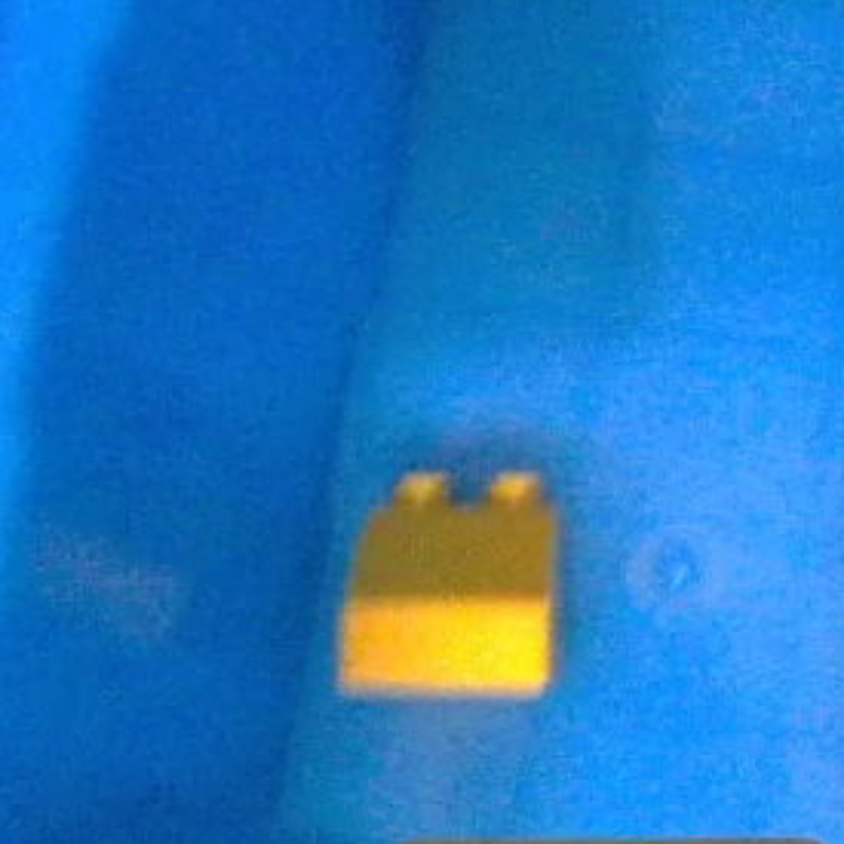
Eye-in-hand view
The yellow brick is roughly 32 mm across.
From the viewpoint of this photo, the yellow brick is 185 mm away.
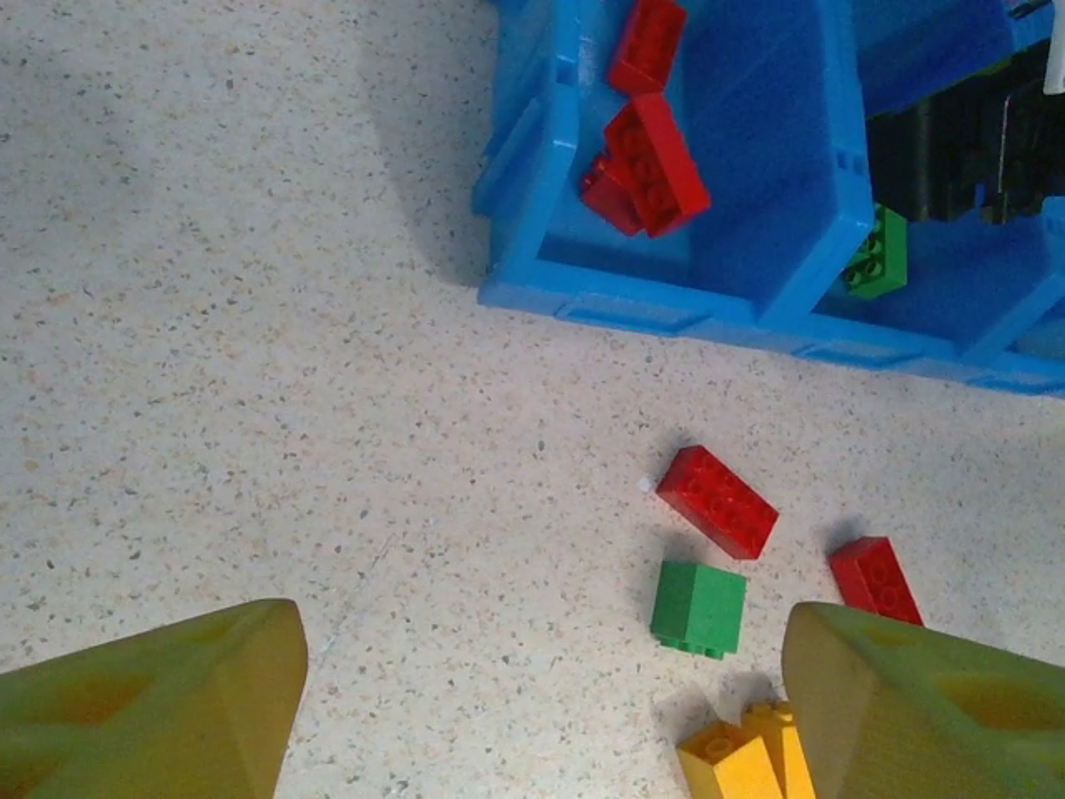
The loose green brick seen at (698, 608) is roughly 43 mm across.
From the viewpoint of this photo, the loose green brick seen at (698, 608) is 317 mm away.
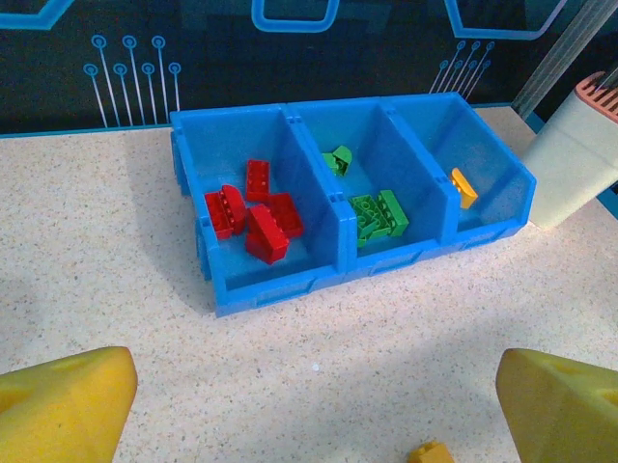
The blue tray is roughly 249 mm across.
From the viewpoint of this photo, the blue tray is 414 mm away.
